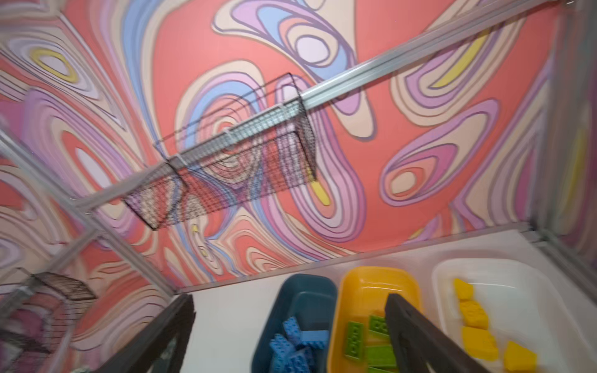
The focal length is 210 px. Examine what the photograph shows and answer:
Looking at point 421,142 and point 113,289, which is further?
point 113,289

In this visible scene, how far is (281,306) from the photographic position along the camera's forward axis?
0.558 metres

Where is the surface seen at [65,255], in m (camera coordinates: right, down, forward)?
(-0.664, 0.198, 0.628)

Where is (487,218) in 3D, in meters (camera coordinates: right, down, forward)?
(0.510, 0.077, 0.527)

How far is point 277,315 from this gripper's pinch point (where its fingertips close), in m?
0.518

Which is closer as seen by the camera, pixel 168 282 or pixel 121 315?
pixel 121 315

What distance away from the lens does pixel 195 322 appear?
0.698 metres

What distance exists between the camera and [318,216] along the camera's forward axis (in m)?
0.605

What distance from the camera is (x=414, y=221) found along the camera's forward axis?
0.564 m

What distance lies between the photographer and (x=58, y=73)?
0.497 meters

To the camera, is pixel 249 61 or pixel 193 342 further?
pixel 193 342

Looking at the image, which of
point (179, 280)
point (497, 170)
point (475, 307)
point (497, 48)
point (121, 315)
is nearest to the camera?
point (497, 48)

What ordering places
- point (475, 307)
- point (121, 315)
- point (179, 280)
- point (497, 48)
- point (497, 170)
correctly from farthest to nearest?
point (179, 280), point (121, 315), point (497, 170), point (475, 307), point (497, 48)

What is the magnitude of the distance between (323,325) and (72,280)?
0.727 meters

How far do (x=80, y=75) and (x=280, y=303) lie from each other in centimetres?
71.9

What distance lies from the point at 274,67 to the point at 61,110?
1.887ft

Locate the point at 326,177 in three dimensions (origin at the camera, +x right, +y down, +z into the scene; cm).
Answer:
(10.5, -2.0, 54.0)

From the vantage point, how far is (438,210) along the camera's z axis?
536 mm

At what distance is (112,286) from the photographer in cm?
72.4

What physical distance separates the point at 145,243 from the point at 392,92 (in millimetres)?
902

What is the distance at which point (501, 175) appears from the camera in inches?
18.34

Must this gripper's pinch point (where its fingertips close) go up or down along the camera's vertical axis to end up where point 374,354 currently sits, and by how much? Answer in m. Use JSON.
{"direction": "down", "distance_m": 0.264}

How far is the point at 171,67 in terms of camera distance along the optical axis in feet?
1.509

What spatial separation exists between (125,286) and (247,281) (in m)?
0.448

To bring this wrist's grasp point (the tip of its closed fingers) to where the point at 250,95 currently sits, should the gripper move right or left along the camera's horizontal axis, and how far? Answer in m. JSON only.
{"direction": "left", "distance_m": 0.079}

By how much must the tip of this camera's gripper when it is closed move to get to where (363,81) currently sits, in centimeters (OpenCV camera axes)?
(14.2, -23.0, 28.8)

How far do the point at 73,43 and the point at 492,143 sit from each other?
929mm
